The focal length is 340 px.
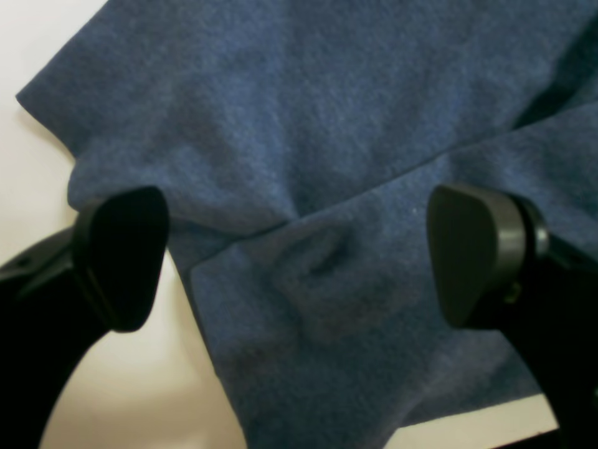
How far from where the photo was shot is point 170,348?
0.711 feet

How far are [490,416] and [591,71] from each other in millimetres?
170

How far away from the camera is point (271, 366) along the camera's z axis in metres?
0.186

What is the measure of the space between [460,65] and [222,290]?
159mm

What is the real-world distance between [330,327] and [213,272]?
7.0 cm

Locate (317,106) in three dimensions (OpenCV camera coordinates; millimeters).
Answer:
(9, -57, 164)

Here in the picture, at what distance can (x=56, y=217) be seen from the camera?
22.2cm

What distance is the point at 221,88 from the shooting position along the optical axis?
6.51 inches

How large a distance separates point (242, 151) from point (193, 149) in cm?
2.6

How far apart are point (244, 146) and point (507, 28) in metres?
0.126

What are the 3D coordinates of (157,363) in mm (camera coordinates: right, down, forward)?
(-92, 91, 222)

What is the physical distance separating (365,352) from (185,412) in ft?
0.438

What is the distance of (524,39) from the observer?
5.47 inches

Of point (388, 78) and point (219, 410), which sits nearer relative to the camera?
point (388, 78)

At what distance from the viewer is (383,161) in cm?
16.1

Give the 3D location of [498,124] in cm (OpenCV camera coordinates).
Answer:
(8.9, -4.5, 14.9)

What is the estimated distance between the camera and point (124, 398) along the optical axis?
237 millimetres

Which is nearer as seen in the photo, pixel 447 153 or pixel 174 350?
pixel 447 153

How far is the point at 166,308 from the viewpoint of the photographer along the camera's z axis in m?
0.211

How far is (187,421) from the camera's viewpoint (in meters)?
0.225
